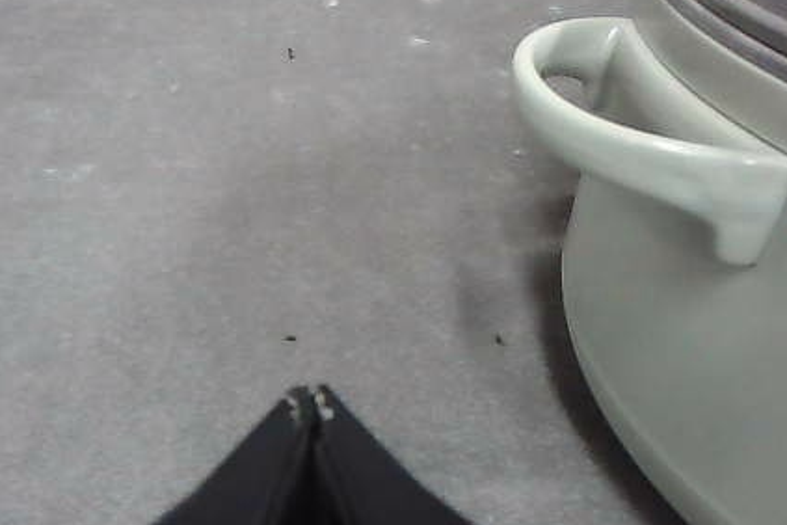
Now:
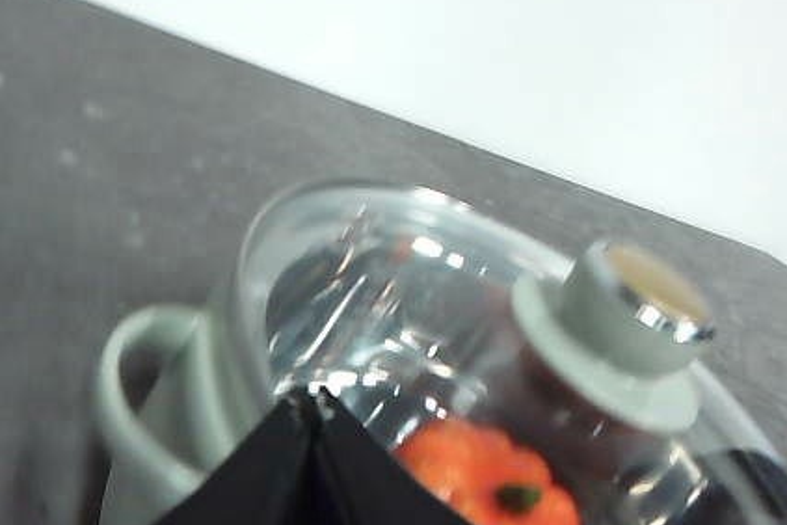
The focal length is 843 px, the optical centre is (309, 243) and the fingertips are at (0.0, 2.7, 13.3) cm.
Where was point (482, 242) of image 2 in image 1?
out of view
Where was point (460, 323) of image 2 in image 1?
out of view
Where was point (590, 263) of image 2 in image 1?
out of view
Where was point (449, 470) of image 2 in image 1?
out of view
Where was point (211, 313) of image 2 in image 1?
[632, 17]
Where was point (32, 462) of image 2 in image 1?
[473, 301]
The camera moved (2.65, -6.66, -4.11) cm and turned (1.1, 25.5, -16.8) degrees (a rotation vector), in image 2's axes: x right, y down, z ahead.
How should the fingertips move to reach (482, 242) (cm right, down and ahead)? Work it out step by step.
Match in image 1: out of view, so can't triangulate
Depth ~ 37.9 cm
Right of the camera = (x - centre x) * depth / focal length = (482 - 309) * 37.9 / 843 = 7.8 cm
Down from the camera = (y - centre y) * depth / focal length = (242 - 243) * 37.9 / 843 = 0.0 cm
Offset = (right, down, depth) - fingertips = (7.8, 0.0, 37.9) - (0.0, 2.7, 13.3) = (7.8, -2.7, 24.6) cm
Between the fingers? no
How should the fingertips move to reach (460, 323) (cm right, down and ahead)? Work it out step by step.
Match in image 1: out of view, so can't triangulate
Depth ~ 38.1 cm
Right of the camera = (x - centre x) * depth / focal length = (460 - 309) * 38.1 / 843 = 6.8 cm
Down from the camera = (y - centre y) * depth / focal length = (323 - 243) * 38.1 / 843 = 3.6 cm
Offset = (right, down, depth) - fingertips = (6.8, 3.6, 38.1) - (0.0, 2.7, 13.3) = (6.8, 0.9, 24.8) cm
Between the fingers? no
